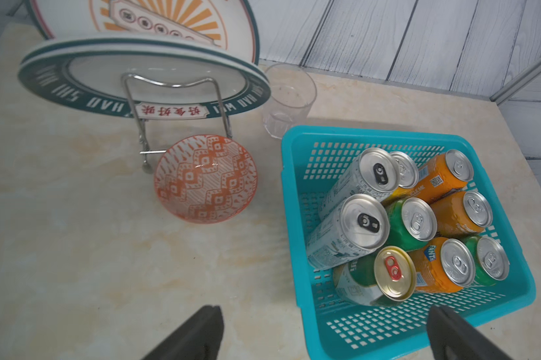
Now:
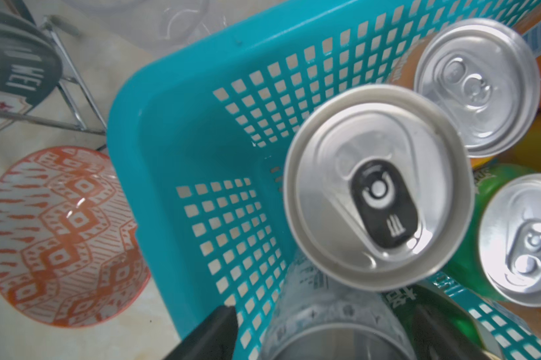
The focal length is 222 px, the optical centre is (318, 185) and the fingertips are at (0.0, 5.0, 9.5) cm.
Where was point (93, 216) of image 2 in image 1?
[213, 162]
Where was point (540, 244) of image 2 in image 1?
[420, 220]
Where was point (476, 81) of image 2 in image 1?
[401, 167]
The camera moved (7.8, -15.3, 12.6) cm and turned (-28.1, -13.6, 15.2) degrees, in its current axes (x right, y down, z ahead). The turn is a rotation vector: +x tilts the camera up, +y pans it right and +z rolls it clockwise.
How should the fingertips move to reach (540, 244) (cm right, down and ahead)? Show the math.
Match in image 1: (420, 220)
Lens distortion: small
Without the rotation = (420, 220) rotated by (28.1, 13.6, -15.2) degrees = (497, 60)
Disparity in y = 60 − 244 = -184 px
Pixels from centre = 60 − 185 = -125 px
Depth = (focal length × move down − pixels from centre × move ahead) ÷ disparity = (222 × (-15.3) − (-125) × 12.6) ÷ (-184) = (-3396.6 − (-1575)) ÷ (-184) = -1821.6 ÷ (-184) = 9.9 cm
Right of the camera ≈ 9.9 cm
Down from the camera ≈ 2.4 cm
From the fingertips = (right, down, depth) − fingertips = (9.9, 2.4, 9.9) − (0.0, 5.0, 9.5) = (9.9, -2.6, 0.4) cm
Would closing now pinch that exact spot? no
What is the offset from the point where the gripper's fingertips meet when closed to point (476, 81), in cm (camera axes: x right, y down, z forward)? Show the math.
Match in image 1: (401, 167)
Lens distortion: small
Without the rotation = (401, 167) rotated by (28.1, 13.6, -15.2) degrees = (469, -12)
Disparity in y = -12 − 81 = -93 px
Pixels from centre = -12 − 185 = -197 px
Depth = (focal length × move down − pixels from centre × move ahead) ÷ disparity = (222 × (-15.3) − (-197) × 12.6) ÷ (-93) = (-3396.6 − (-2482.2)) ÷ (-93) = -914.4 ÷ (-93) = 9.8 cm
Right of the camera ≈ 7.0 cm
Down from the camera ≈ -4.4 cm
From the fingertips = (right, down, depth) − fingertips = (7.0, -4.4, 9.8) − (0.0, 5.0, 9.5) = (7.0, -9.4, 0.3) cm
Would closing now pinch that exact spot? no
